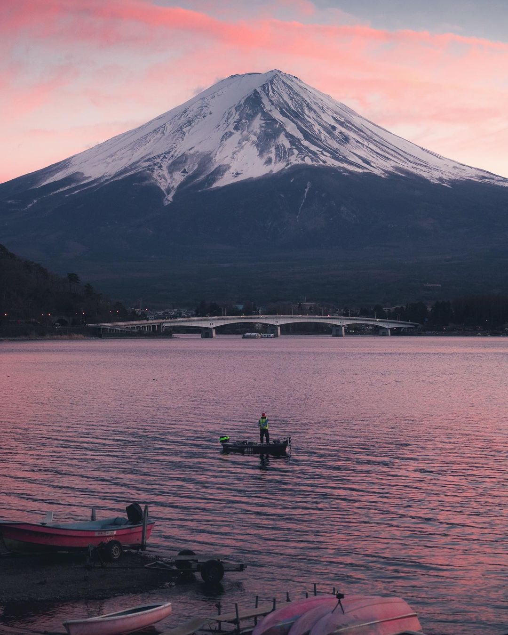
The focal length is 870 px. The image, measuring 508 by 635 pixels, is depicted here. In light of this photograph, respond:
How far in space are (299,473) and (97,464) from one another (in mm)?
8752

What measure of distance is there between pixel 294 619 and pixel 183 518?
423 inches

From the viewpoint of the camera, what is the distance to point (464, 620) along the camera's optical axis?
19781 mm

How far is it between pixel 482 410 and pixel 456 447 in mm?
19168

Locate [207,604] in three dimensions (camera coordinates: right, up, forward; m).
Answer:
(-1.10, -6.79, 20.64)

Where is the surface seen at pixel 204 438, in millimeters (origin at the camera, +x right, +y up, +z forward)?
(-2625, -6370, 46031)

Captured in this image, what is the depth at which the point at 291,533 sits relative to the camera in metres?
26.2

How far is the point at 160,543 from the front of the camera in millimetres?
24969

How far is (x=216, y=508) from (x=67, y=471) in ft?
30.4

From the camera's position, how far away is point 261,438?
42.2 meters

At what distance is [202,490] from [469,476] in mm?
10842

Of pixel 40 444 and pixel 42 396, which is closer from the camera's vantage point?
pixel 40 444

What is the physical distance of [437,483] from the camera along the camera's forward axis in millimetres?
33469

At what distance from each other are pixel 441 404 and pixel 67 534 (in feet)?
151

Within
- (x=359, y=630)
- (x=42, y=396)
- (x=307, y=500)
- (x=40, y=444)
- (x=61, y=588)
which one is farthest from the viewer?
(x=42, y=396)

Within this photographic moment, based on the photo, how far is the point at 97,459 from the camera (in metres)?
39.2

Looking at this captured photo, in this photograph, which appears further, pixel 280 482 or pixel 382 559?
pixel 280 482

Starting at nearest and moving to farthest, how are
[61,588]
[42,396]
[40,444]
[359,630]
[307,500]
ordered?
1. [359,630]
2. [61,588]
3. [307,500]
4. [40,444]
5. [42,396]

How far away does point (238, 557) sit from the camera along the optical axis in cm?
2381

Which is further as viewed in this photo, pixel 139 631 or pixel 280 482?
pixel 280 482

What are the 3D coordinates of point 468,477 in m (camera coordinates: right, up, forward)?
(8.53, -6.36, 34.62)

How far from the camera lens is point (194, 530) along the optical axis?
26.3 meters

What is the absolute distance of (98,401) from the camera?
67.2m
